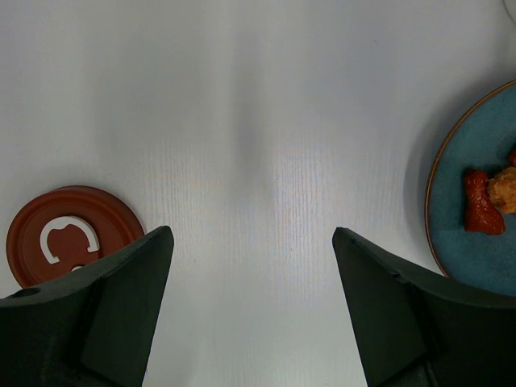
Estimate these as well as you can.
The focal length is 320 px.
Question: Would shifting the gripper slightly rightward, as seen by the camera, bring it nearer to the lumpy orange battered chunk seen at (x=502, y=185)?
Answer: yes

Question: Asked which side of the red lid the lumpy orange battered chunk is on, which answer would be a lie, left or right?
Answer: left

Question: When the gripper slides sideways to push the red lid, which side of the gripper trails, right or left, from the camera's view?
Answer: right

